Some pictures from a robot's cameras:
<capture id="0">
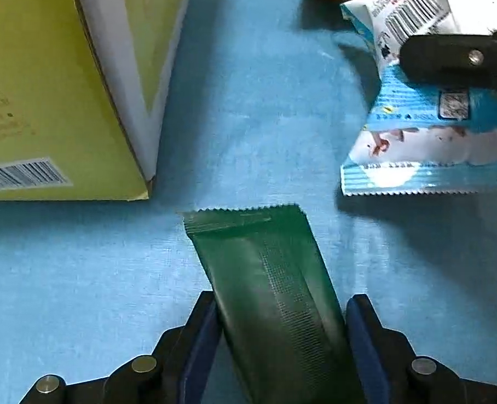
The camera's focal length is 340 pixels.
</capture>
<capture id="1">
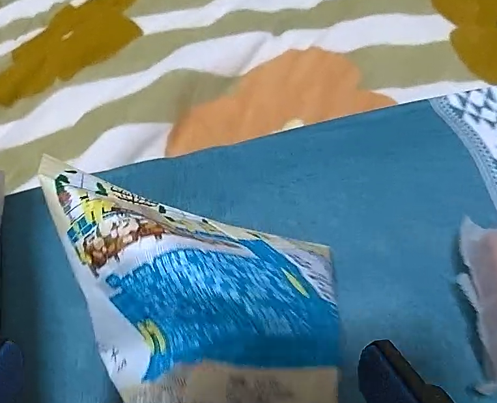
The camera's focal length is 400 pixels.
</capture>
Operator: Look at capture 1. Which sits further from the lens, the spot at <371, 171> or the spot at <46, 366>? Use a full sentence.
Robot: When the spot at <46, 366> and the spot at <371, 171> are compared by camera distance, the farther is the spot at <371, 171>.
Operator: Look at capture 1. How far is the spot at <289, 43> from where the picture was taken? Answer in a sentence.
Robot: The distance from the camera to the spot at <289, 43> comes out to 19.9 in.
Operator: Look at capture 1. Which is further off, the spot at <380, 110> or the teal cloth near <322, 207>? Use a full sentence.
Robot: Of the pair the spot at <380, 110> and the teal cloth near <322, 207>, the one farther out is the spot at <380, 110>.
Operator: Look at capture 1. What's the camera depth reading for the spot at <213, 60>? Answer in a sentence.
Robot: The distance from the camera to the spot at <213, 60> comes out to 19.3 in.
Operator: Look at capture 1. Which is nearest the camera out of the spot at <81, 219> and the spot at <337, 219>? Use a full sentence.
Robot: Comparing how far the spot at <81, 219> and the spot at <337, 219> are from the camera, the nearer is the spot at <81, 219>.
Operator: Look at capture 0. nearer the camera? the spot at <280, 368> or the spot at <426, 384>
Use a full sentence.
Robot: In the comparison between the spot at <280, 368> and the spot at <426, 384>, the closer to the camera is the spot at <426, 384>.
